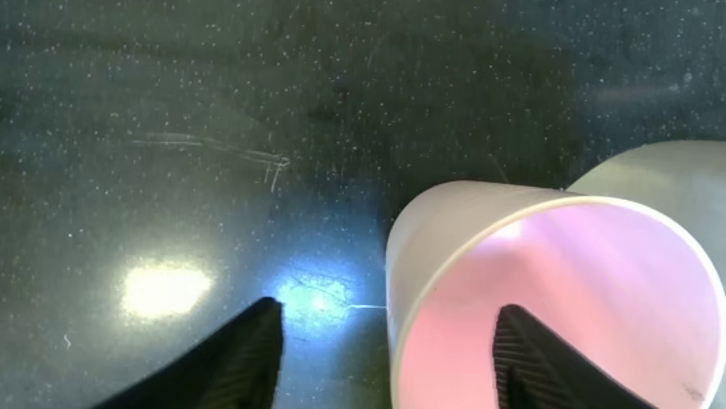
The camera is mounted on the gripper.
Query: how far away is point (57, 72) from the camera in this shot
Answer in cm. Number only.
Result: 14.9
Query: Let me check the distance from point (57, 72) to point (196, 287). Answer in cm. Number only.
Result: 9.2
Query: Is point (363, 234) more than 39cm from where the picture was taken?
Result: No.
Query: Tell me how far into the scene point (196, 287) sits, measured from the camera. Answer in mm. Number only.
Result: 169
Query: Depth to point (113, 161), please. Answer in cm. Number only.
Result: 15.7
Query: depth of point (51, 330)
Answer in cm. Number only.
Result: 16.5
